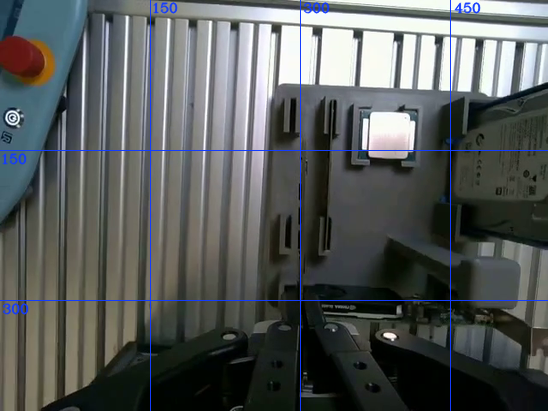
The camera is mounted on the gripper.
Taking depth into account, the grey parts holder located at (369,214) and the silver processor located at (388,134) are 0.077 m apart.
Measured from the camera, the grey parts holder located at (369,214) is 0.328 m away.
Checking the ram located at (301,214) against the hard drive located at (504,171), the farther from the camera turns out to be the ram.
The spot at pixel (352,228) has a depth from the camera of 0.328 m.
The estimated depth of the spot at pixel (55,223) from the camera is 0.330 m.
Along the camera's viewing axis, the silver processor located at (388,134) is 0.310 m out.
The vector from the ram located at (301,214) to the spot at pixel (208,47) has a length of 0.186 m.
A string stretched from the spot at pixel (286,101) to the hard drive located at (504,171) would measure 0.183 m.
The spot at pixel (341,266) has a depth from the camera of 0.330 m.
